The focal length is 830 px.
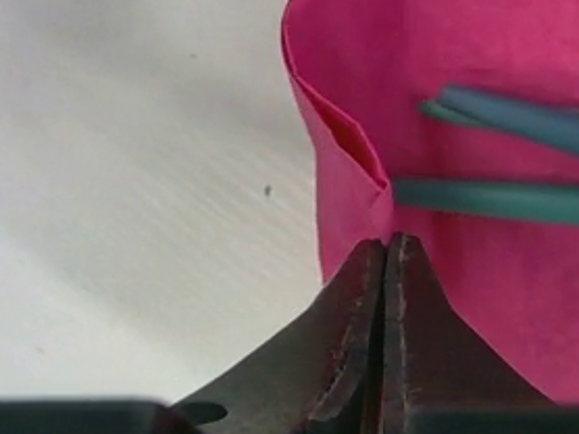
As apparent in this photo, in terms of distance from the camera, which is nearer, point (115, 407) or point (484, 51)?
point (115, 407)

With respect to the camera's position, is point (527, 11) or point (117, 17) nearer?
point (527, 11)

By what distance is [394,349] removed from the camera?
0.094 metres

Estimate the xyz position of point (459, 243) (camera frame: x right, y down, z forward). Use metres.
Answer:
(0.038, 0.006, 0.181)

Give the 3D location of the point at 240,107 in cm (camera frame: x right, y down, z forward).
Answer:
(-1.1, -2.6, 19.5)

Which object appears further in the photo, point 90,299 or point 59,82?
point 90,299

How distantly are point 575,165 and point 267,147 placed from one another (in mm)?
72

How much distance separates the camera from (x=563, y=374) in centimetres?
18.0

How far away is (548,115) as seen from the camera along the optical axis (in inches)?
6.10

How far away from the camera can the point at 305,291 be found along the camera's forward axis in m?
0.207

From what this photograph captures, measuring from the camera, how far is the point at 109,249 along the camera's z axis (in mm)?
230

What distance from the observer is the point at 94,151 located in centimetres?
21.9

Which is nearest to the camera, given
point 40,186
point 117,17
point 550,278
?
point 550,278

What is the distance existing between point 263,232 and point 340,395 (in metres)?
0.126

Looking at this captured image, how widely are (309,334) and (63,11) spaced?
13.8 cm

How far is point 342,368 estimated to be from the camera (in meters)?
0.089

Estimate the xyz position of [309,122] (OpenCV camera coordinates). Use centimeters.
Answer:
(0.4, -1.9, 16.9)

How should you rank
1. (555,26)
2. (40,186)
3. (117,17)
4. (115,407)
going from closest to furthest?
1. (115,407)
2. (555,26)
3. (117,17)
4. (40,186)

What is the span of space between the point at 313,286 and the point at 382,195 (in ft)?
0.187

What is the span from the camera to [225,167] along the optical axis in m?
0.204

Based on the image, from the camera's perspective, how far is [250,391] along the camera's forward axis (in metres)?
0.083

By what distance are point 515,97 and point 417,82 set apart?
0.069 feet

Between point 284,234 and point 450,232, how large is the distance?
0.142ft
